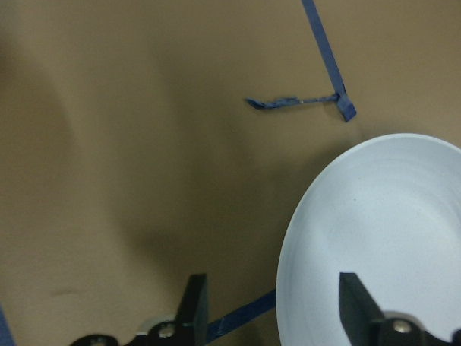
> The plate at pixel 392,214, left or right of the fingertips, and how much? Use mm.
93 mm to the right
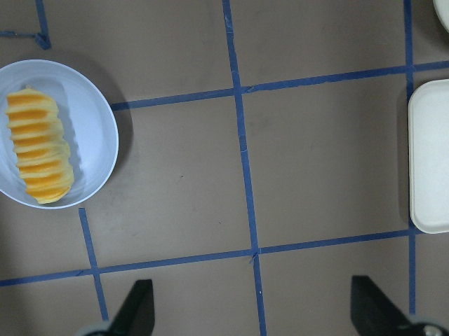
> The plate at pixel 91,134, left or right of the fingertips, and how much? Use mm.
201 mm to the left
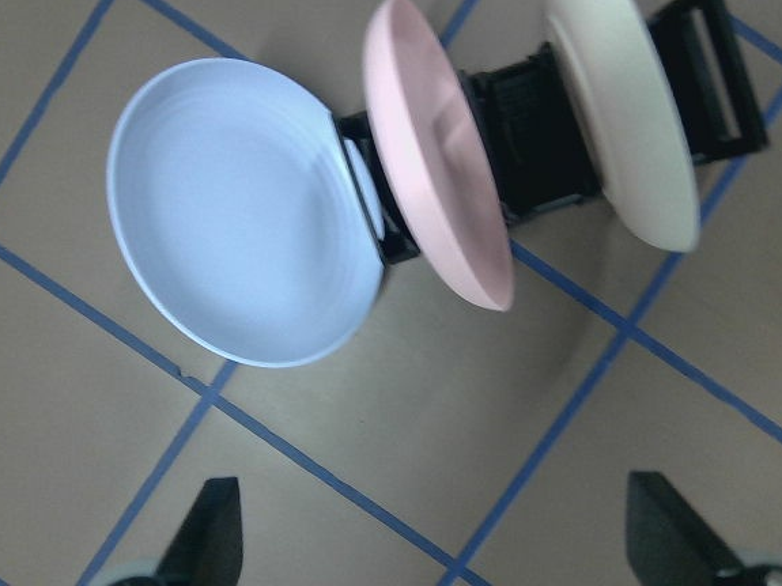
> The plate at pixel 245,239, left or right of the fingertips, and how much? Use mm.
112 mm to the left
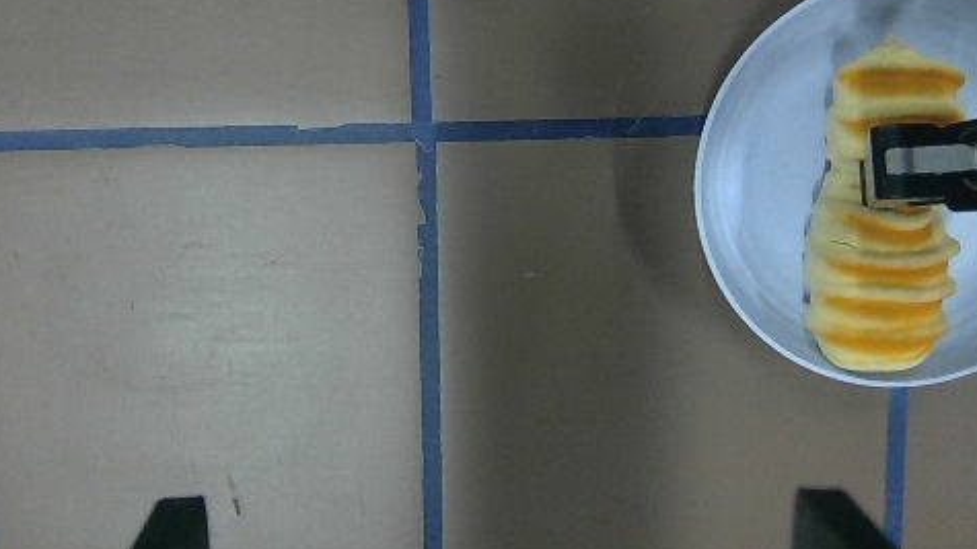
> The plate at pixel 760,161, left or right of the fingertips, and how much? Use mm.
153 mm to the right
